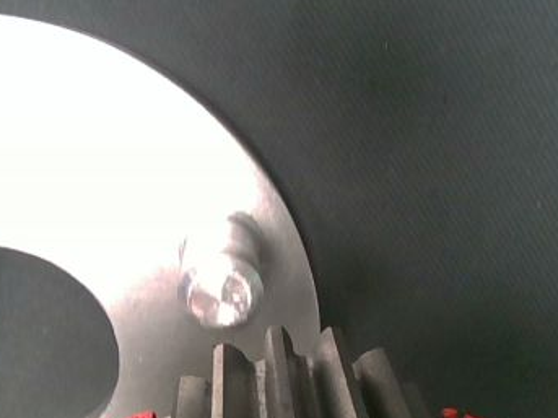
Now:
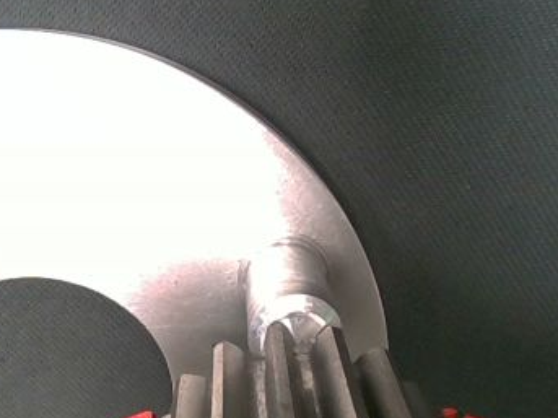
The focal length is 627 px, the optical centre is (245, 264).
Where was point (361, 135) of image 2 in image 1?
[295, 121]
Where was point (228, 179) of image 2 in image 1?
[170, 157]
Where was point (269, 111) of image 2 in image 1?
[210, 97]
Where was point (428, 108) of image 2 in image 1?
[356, 98]
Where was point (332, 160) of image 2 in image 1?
[268, 143]
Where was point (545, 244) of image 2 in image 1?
[466, 228]
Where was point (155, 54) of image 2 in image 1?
[105, 41]
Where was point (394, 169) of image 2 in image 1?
[325, 154]
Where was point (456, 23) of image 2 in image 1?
[379, 21]
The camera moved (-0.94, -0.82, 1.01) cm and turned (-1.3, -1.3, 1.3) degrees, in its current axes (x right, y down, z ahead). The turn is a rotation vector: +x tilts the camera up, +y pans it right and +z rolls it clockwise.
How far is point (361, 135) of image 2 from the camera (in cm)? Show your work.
In image 1: (295, 121)
Lens distortion: small
With the camera's turn undone = (295, 121) rotated by (1.3, 1.3, -1.3) degrees = (306, 104)
Disparity in x = 306 - 361 = -55 px
Pixels from centre = 306 - 245 = 61 px
Depth = (focal length * move right - pixels from centre * move ahead) / disparity = (627 * (-0.94) - 61 * 1.01) / (-55) = (-589.38 - 61.61) / (-55) = -650.99 / (-55) = 11.8 cm
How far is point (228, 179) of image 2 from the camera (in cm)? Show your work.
In image 1: (170, 157)
Lens distortion: small
With the camera's turn undone = (170, 157) rotated by (1.3, 1.3, -1.3) degrees = (182, 144)
Disparity in x = 182 - 228 = -46 px
Pixels from centre = 182 - 245 = -63 px
Depth = (focal length * move right - pixels from centre * move ahead) / disparity = (627 * (-0.94) - (-63) * 1.01) / (-46) = (-589.38 - (-63.63)) / (-46) = -525.75 / (-46) = 11.4 cm
